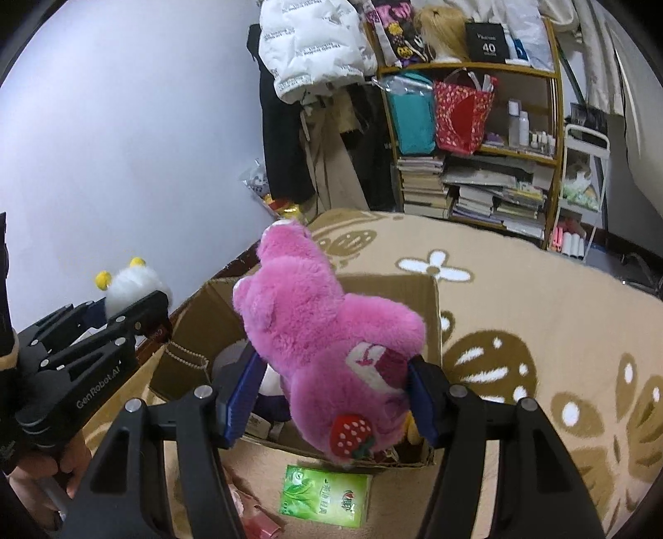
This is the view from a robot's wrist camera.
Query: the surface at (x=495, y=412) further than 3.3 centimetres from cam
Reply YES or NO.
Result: YES.
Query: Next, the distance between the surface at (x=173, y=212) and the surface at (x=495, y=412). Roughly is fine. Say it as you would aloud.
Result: One hundred sixteen centimetres.
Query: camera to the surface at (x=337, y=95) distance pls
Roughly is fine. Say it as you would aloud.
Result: Eighty-five centimetres.
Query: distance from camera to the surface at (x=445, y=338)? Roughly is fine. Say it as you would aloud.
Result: Twenty-six centimetres.
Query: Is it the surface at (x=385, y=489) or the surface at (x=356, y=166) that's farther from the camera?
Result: The surface at (x=356, y=166).
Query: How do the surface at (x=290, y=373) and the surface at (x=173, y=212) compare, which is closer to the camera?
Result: The surface at (x=290, y=373).
